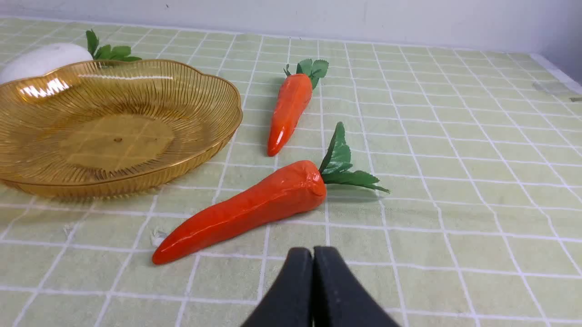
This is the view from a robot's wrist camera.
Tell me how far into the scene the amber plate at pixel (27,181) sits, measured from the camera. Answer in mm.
Looks like 305 millimeters.

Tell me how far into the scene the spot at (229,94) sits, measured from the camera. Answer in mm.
Looks like 446 millimeters.

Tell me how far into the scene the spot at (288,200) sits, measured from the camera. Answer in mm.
Looks like 327 millimeters.

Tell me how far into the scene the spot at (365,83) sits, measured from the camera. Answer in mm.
Looks like 586 millimeters.

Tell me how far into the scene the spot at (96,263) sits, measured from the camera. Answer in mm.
Looks like 296 millimeters.

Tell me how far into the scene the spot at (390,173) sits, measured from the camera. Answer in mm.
Looks like 411 millimeters.

